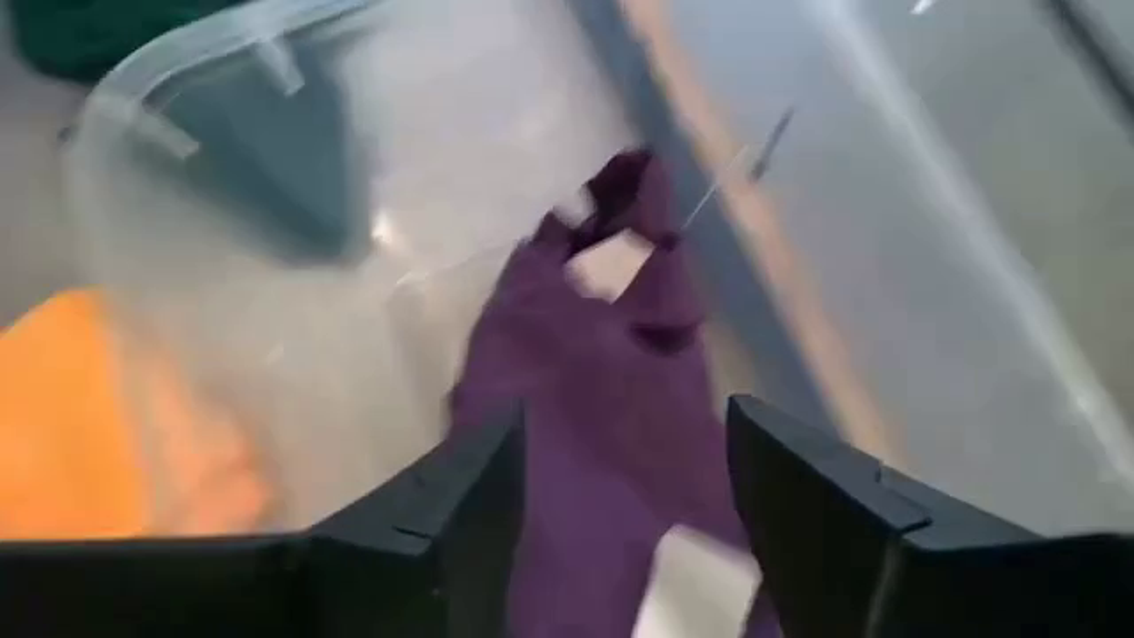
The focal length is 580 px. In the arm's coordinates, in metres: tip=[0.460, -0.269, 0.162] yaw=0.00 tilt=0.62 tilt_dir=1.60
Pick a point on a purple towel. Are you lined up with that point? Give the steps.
Purple towel: at (585, 390)
Going straight down, the gripper lands at: (612, 446)
Gap right in the picture ~ -0.010 m
Gap up in the picture ~ 0.019 m
Picture right, in the arm's axes = (cos(yaw), sin(yaw)) = (cos(0.00), sin(0.00)) = (1.000, 0.000)
Picture up, in the arm's axes = (-sin(yaw), cos(yaw)) = (0.000, 1.000)
Move = gap right * picture right + gap up * picture up = -0.010 * (1.000, 0.000) + 0.019 * (0.000, 1.000) = (-0.010, 0.019) m
Goal = tip + move = (0.460, -0.269) + (-0.010, 0.019) = (0.450, -0.250) m
Length of the move = sqrt((-0.010)**2 + 0.019**2) = 0.021 m
Lined up (within 0.02 m)? 0.021 >= 0.02, so no
